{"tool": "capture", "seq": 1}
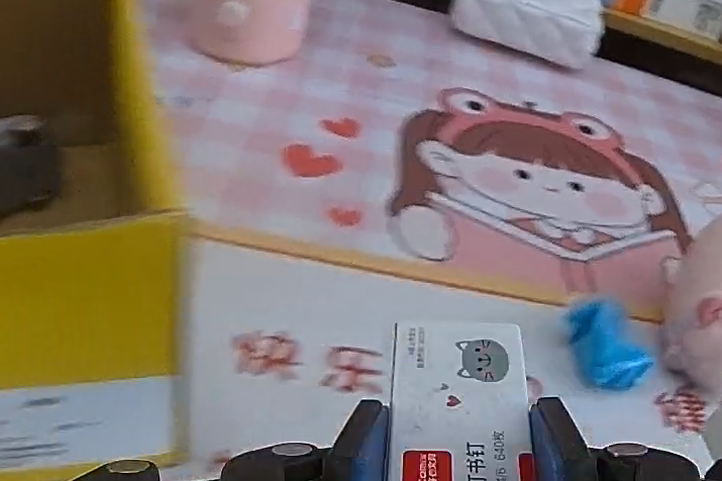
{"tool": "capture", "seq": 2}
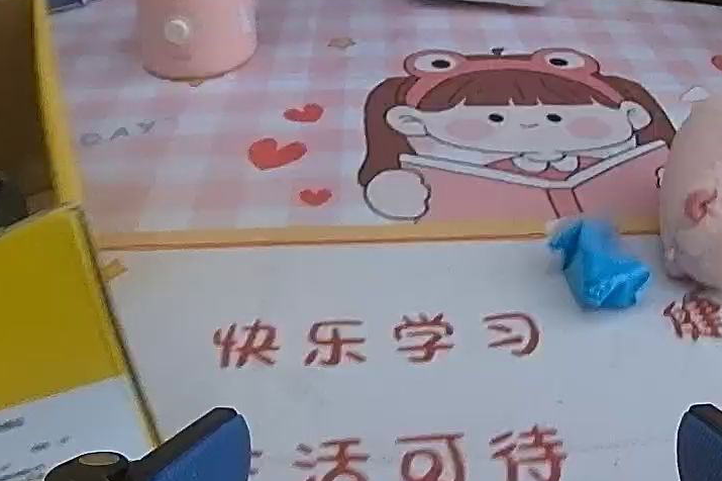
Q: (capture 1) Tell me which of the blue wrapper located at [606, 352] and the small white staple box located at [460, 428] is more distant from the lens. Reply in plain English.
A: The blue wrapper lies farther out.
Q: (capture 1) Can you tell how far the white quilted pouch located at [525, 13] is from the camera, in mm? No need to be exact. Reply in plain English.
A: Approximately 592 millimetres.
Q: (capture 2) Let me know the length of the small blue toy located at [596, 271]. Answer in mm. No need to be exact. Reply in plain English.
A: Somewhere around 45 millimetres.
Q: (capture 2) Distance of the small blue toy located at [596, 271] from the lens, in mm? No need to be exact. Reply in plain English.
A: 318 millimetres from the camera.
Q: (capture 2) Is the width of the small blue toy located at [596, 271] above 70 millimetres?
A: no
